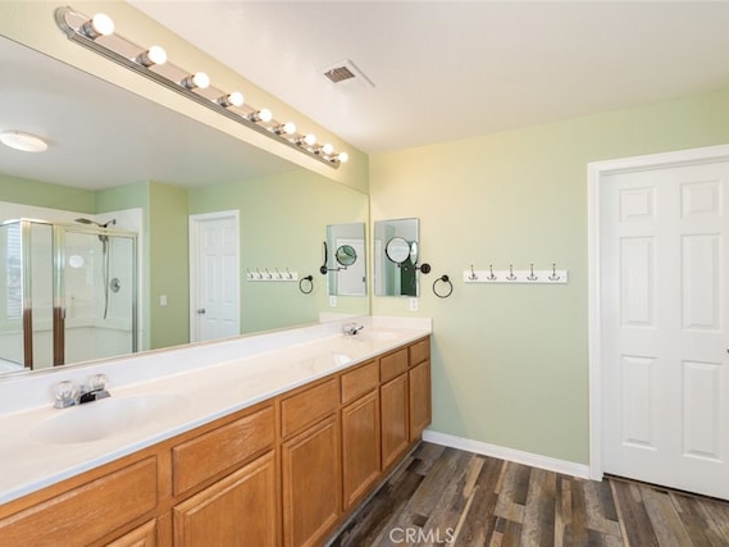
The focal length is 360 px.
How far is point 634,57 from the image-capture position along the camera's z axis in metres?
1.77

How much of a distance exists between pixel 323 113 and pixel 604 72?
1.54 metres

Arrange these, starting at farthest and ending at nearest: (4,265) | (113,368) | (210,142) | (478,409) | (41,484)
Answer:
1. (478,409)
2. (210,142)
3. (113,368)
4. (4,265)
5. (41,484)

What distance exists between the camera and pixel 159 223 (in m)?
1.62

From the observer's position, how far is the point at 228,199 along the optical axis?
1.93 meters

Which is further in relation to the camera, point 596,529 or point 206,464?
point 596,529

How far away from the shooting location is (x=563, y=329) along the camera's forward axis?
2.46 metres

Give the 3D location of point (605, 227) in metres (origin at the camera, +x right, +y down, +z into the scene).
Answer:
(1.57, -0.30, 2.41)

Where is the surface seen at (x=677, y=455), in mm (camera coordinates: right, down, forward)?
(1909, 1114, 2275)

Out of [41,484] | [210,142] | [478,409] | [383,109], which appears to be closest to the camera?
[41,484]

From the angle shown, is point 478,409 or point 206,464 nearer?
point 206,464

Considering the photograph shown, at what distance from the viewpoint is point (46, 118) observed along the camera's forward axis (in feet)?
4.05

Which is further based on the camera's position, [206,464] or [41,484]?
[206,464]

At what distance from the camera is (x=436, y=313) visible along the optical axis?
9.35 feet

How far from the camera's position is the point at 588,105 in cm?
226

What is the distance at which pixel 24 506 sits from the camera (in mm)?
745

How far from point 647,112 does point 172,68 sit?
8.69 feet

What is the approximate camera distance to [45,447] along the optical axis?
0.91m

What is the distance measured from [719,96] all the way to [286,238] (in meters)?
2.65

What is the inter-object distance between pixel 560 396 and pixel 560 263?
897 mm

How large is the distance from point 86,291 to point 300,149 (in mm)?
1420

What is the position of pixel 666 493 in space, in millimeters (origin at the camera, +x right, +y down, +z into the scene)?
(1820, 1330, 2241)

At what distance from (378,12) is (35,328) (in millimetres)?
1719
